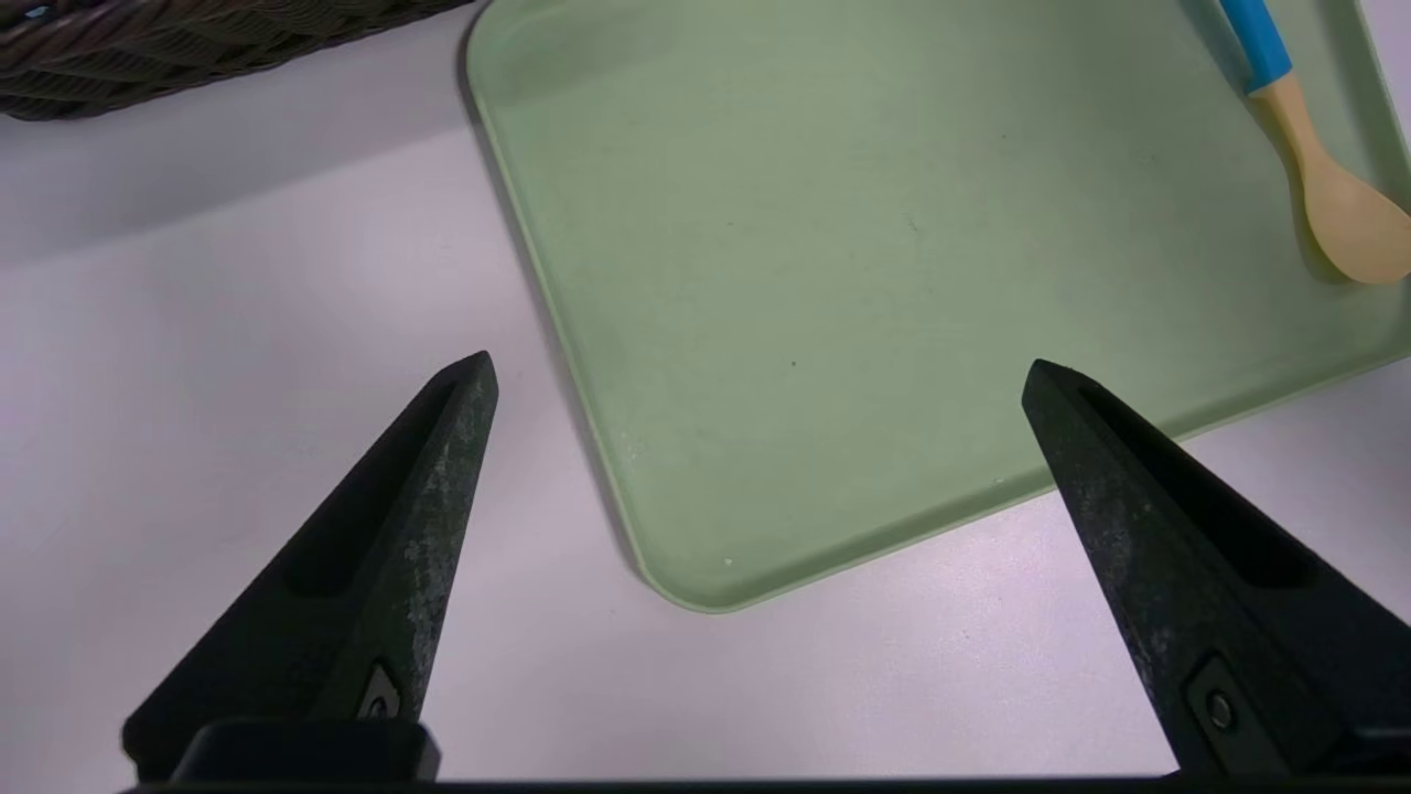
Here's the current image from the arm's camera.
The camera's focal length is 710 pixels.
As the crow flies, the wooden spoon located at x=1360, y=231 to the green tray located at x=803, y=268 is 0.254 m.
